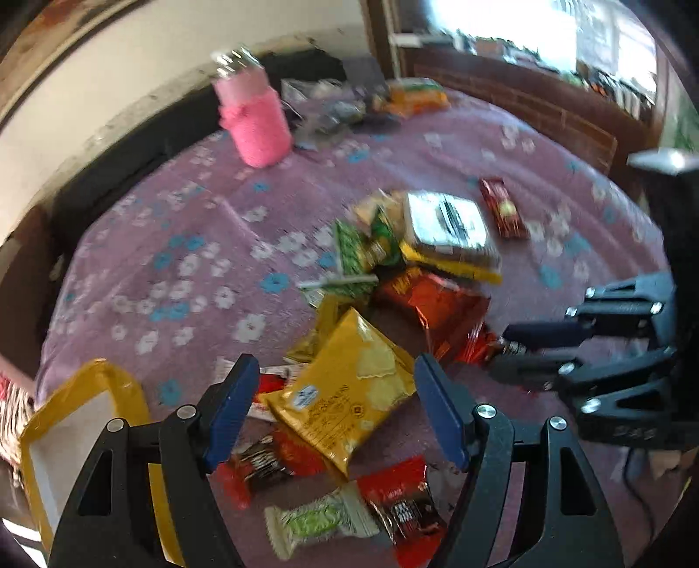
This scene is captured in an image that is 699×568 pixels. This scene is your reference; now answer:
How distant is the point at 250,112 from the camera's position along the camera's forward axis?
0.279 m

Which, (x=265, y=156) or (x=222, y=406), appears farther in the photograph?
(x=265, y=156)

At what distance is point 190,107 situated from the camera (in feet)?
3.167

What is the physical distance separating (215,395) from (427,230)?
166 mm

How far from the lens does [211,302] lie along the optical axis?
0.702 ft

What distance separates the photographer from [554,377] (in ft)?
0.301

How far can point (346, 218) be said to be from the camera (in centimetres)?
24.3

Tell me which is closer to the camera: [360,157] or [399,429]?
[399,429]

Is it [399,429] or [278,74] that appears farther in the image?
[278,74]

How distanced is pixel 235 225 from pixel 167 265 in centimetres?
8.7

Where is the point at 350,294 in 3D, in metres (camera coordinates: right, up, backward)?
(0.009, -0.005, -0.174)

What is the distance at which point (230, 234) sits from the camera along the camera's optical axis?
25.6 cm

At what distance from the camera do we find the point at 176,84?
954 millimetres

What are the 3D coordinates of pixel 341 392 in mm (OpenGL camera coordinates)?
(2, -52, -126)

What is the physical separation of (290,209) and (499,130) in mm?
322

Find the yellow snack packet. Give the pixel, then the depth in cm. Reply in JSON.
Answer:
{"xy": [345, 398], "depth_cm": 12.5}

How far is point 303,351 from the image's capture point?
0.157 metres

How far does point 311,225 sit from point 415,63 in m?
1.302
